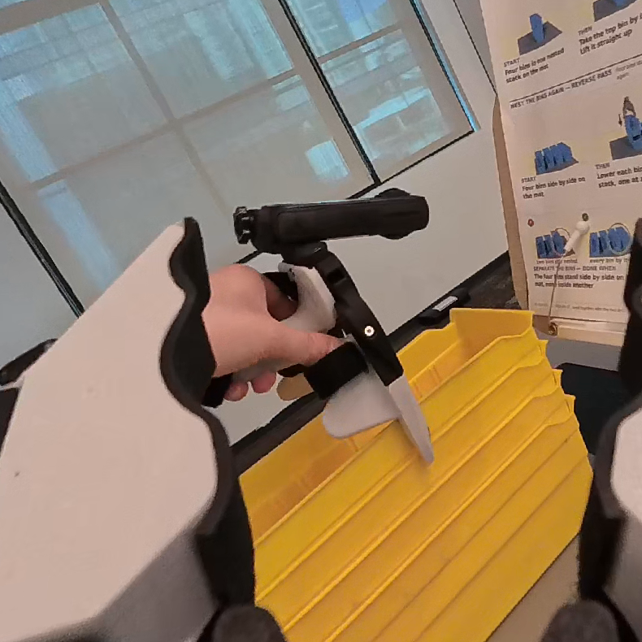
What's the front-to-back distance from point (x=574, y=34) to point (x=147, y=107), relative to the camera, in centimetres?
Answer: 263.2 centimetres
depth of point (x=23, y=52)
In centimetres, please.
Answer: 290.7 centimetres
How far is point (x=417, y=367) from where the picture was taken, in centimetres?
Answer: 54.8 centimetres
Could you estimate how far point (x=581, y=11) is from the camera, in centimetres?
Answer: 44.0 centimetres
